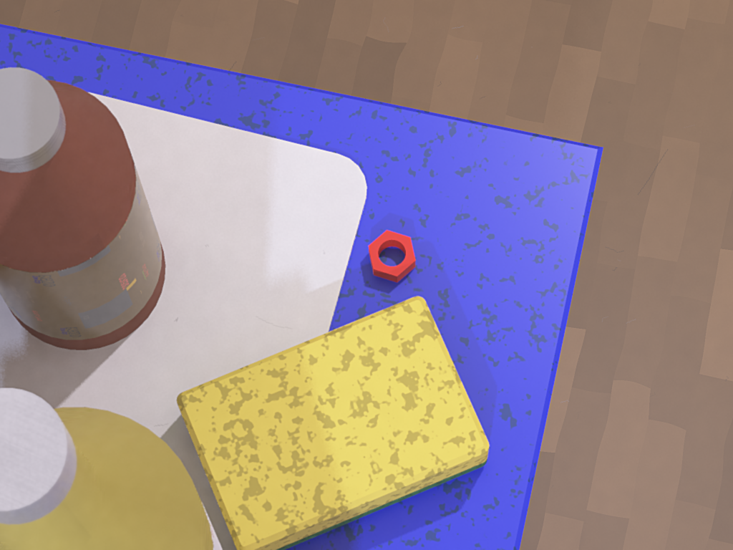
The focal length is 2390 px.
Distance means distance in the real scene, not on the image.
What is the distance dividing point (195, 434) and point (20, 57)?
0.573 ft

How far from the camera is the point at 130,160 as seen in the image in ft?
2.58

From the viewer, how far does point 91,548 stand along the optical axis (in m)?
0.63

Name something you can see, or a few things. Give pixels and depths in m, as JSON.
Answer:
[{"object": "nut", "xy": [385, 243], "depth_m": 0.894}]

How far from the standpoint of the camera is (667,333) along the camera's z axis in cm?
164.5

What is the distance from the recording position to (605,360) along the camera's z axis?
164.0cm

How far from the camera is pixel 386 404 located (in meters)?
0.85

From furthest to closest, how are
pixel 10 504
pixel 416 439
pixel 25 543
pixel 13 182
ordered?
pixel 416 439, pixel 13 182, pixel 25 543, pixel 10 504

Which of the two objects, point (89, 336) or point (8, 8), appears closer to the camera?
point (89, 336)

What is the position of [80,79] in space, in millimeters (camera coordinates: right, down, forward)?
(-110, -75, 922)

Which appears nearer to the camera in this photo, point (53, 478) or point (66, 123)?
point (53, 478)

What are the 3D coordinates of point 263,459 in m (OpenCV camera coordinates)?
(-0.036, 0.065, 0.849)

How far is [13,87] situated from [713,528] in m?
0.96

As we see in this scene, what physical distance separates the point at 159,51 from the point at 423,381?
89.4 centimetres

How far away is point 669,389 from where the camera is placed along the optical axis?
1633mm

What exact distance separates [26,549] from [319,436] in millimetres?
248

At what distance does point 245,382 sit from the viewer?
2.812 feet

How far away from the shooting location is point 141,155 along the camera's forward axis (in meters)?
0.91
